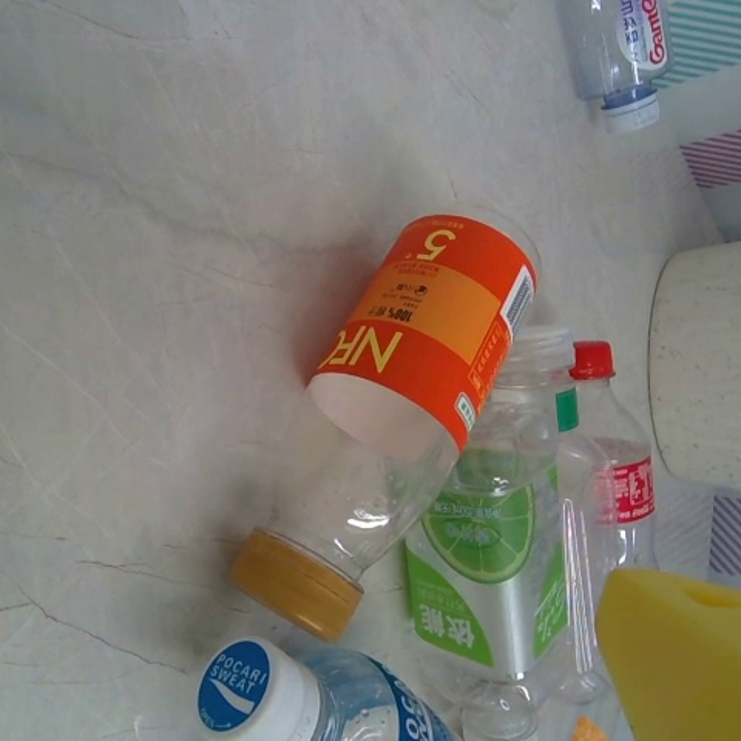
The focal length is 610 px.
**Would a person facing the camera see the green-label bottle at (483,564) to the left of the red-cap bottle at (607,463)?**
no

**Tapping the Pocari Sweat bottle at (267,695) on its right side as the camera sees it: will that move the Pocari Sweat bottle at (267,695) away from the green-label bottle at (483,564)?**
yes

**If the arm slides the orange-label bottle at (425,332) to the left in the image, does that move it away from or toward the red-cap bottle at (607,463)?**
away from

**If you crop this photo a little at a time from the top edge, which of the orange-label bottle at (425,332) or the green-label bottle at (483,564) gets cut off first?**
the orange-label bottle

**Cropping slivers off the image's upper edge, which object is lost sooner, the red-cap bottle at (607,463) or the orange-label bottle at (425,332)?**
the orange-label bottle

